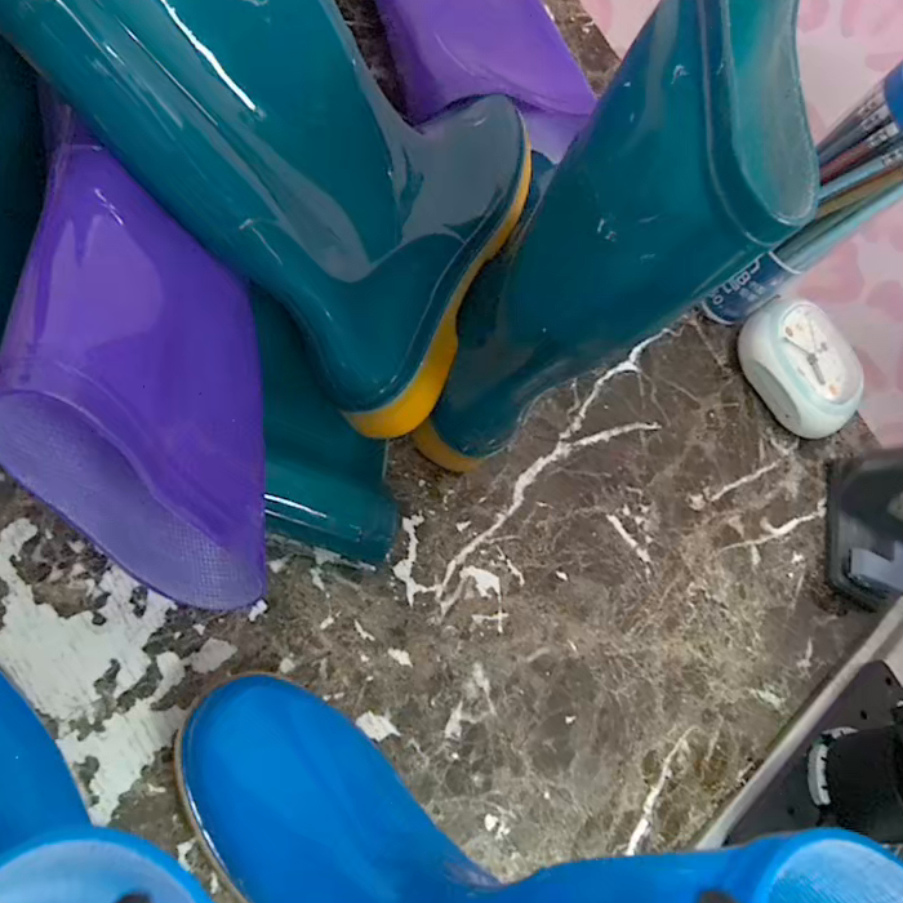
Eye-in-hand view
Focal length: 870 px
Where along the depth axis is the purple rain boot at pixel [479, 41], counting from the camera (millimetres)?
around 585 millimetres

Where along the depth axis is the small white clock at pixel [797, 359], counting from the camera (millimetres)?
around 671 millimetres

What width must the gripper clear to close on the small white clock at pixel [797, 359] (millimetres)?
around 103 millimetres

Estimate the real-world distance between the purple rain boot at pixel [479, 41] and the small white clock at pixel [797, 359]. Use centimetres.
around 33.0 centimetres

